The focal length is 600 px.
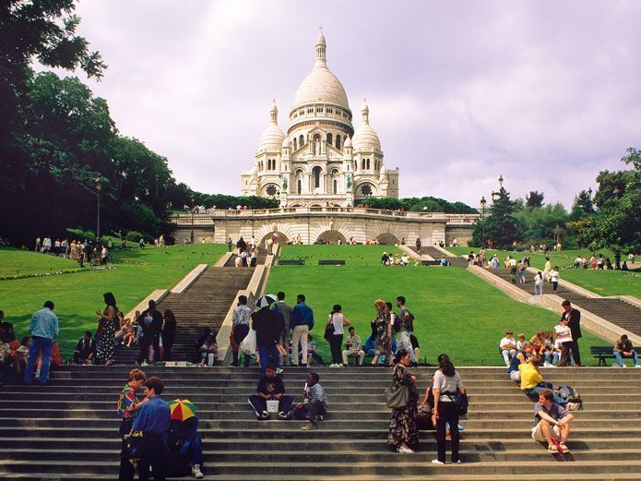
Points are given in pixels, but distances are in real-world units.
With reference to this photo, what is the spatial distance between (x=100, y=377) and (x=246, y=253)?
19857mm

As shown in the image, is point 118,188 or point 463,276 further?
point 118,188

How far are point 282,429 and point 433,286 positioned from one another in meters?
15.5

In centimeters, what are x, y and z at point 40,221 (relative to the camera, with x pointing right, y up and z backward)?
(-1613, 111, -3415)

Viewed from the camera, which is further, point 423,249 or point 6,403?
point 423,249

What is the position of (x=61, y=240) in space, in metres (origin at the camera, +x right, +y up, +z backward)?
(-15.58, 0.00, -35.69)

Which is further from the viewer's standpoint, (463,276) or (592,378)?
(463,276)

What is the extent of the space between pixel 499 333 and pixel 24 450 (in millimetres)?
11788

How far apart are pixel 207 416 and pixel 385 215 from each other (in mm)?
47167

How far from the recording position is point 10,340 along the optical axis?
1076cm

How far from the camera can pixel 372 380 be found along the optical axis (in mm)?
11002

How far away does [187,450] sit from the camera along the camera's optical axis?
778cm

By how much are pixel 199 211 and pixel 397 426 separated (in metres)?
57.0

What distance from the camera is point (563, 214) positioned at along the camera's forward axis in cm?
6929

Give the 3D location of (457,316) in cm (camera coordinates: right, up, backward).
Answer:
(416, -231, -1823)

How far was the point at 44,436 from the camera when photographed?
9137 mm

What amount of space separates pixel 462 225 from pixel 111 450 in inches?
2241

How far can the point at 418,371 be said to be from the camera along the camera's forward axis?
1105 centimetres

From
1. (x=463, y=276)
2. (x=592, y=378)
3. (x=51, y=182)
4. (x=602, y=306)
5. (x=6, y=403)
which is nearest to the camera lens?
(x=6, y=403)

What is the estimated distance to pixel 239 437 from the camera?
910 cm

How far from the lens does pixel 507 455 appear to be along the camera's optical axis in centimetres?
869

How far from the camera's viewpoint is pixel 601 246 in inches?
1297

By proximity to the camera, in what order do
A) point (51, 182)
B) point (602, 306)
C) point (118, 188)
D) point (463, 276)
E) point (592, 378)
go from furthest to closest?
point (118, 188) > point (51, 182) > point (463, 276) > point (602, 306) > point (592, 378)
